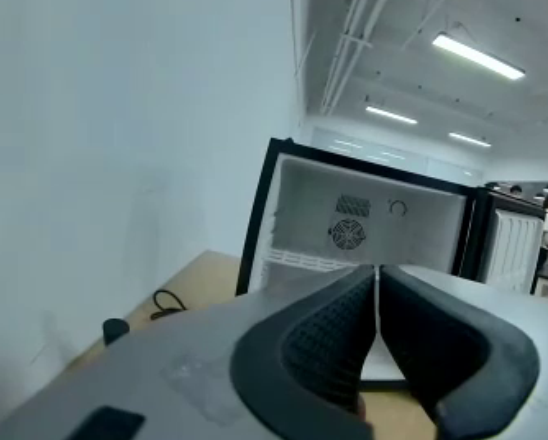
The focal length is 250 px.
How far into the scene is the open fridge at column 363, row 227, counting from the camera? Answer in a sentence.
The camera sees the open fridge at column 363, row 227 at a depth of 23.8 inches.

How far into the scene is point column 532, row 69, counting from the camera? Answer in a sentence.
The camera sees point column 532, row 69 at a depth of 64.3 inches.

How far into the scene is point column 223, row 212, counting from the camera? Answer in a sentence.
The camera sees point column 223, row 212 at a depth of 50.2 inches.

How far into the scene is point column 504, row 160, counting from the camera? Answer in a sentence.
The camera sees point column 504, row 160 at a depth of 145.4 inches.

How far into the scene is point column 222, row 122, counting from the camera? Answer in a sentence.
The camera sees point column 222, row 122 at a depth of 35.3 inches.

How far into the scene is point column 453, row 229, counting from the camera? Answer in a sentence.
The camera sees point column 453, row 229 at a depth of 15.6 inches.

